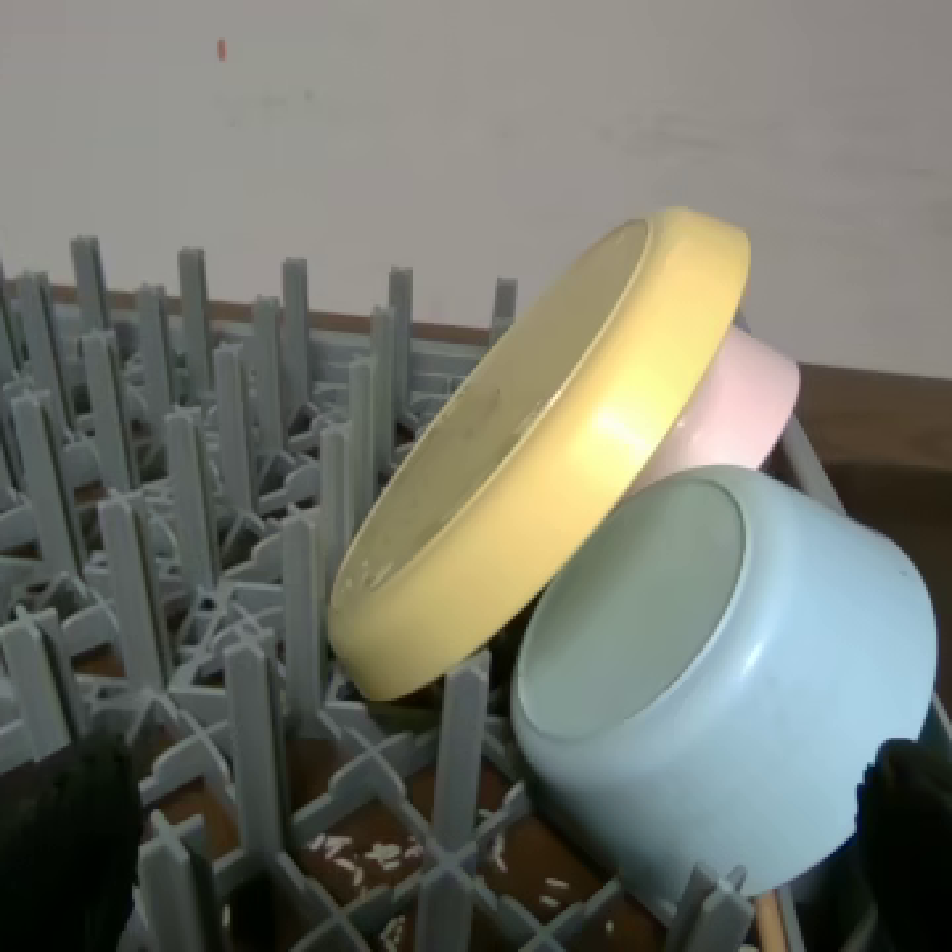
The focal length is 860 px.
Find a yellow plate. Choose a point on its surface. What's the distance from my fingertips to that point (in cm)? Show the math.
Where the fingertips would meet: at (495, 781), depth ≈ 9.5 cm
Yellow plate: at (524, 464), depth ≈ 19.5 cm
Ahead = object depth - fingertip depth = 19.5 - 9.5 = 10.0 cm
Right of the fingertips ≈ 0.6 cm
Down from the fingertips ≈ -3.7 cm
Distance = √(ahead² + right² + down²) = √(10.0² + 0.6² + (-3.7)²) = 10.7 cm
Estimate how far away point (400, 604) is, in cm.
21.3
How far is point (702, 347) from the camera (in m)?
0.197
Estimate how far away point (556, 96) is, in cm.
53.1
